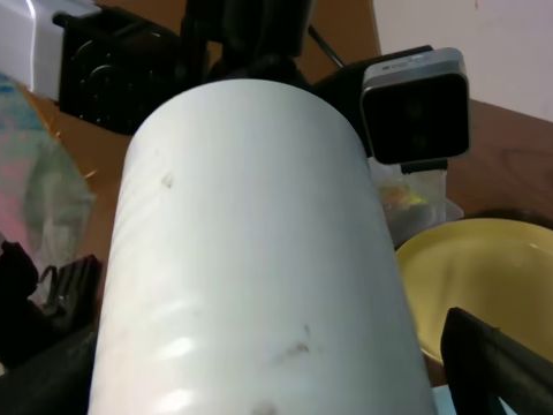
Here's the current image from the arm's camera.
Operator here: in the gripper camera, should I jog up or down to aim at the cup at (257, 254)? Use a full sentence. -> To line up on the cup at (257, 254), the camera view shows the gripper should go up.
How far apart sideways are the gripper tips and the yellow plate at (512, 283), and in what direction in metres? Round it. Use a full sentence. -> With respect to the gripper tips, the lateral displacement of the yellow plate at (512, 283) is 0.22m right.
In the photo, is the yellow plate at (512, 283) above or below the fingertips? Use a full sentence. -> In the photo, the yellow plate at (512, 283) is above the fingertips.
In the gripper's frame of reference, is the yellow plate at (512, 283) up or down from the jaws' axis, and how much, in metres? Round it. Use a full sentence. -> The up/down offset of the yellow plate at (512, 283) from the tool axis, in the gripper's own frame, is 0.15m down.
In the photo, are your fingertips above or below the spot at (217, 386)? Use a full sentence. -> The fingertips appear above the spot at (217, 386) in the photo.
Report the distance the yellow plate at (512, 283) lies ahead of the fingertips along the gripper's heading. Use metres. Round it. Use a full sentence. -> Depth-wise, along the approach, the yellow plate at (512, 283) lies in front of the fingers by 0.22m.
